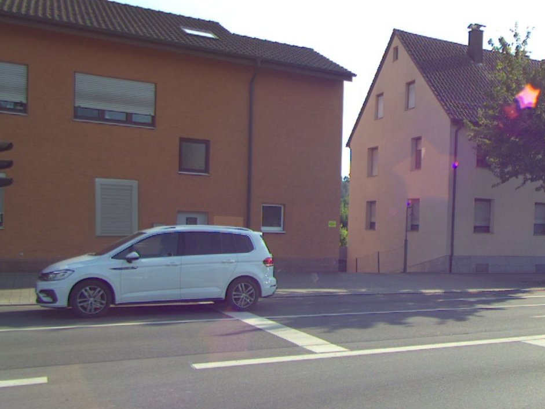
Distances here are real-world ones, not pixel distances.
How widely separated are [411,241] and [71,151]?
14.0 metres

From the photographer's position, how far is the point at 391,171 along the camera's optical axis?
26.4 m

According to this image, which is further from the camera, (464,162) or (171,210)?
(464,162)

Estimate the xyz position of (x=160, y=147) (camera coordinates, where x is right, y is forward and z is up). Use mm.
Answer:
(-3444, 18910, 1707)

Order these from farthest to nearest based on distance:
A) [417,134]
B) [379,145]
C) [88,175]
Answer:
[379,145]
[417,134]
[88,175]

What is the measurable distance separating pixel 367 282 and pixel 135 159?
8.09 metres

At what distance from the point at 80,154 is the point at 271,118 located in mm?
6211

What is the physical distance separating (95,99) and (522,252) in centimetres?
1770

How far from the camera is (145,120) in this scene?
62.1 ft

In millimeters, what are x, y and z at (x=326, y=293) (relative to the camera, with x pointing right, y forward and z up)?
(1459, 14963, -2261)

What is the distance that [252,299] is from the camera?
11.8 metres

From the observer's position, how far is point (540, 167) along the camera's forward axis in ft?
62.8

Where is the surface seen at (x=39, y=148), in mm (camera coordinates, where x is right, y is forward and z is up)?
(-6592, 17738, 1503)

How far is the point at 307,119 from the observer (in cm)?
2076

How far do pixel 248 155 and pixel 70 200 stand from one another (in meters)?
5.68

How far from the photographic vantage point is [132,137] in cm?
1860

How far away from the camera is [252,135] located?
65.7ft

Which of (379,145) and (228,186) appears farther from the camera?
(379,145)

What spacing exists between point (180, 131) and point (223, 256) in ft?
28.0

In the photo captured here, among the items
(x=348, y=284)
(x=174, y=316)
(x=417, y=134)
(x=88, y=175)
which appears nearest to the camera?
(x=174, y=316)

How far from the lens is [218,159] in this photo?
772 inches

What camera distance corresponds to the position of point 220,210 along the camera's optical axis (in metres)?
19.6
